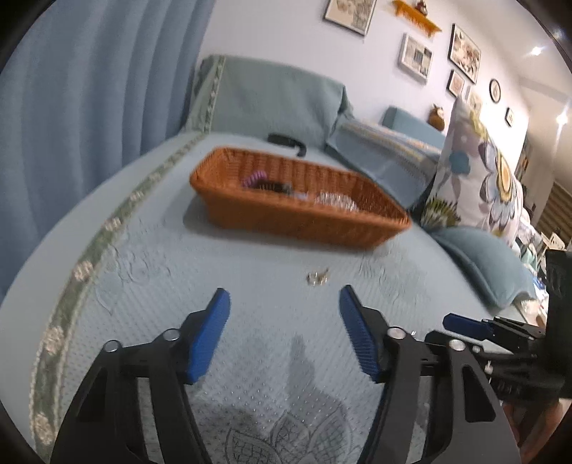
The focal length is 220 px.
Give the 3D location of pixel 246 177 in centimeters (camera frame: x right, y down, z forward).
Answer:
(-6.9, -10.2, 37.1)

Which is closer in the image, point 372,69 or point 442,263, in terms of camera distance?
point 442,263

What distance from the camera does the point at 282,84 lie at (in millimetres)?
946

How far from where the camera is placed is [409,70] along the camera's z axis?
41.38 inches

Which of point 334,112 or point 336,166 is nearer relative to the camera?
point 336,166

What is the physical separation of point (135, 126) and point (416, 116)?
1761 mm

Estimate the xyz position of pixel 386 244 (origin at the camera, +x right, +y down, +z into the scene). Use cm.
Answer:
(16.5, 1.4, 33.4)

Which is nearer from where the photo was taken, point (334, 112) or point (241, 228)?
point (241, 228)

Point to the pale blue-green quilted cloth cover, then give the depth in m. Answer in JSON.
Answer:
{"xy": [250, 286], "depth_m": 0.200}

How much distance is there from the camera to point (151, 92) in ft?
1.73

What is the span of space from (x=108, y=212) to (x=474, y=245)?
69.7 centimetres

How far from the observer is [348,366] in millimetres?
148

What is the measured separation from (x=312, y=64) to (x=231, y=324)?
55.46 inches

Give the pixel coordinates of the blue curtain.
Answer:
(89,89)

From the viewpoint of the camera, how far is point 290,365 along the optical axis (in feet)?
0.47

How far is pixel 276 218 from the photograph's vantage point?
246mm

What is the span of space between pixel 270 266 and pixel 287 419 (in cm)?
15.1

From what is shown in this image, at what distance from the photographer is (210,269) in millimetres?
204

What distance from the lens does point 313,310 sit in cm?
19.2

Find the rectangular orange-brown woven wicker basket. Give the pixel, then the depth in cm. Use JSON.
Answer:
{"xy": [286, 214], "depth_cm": 23.9}
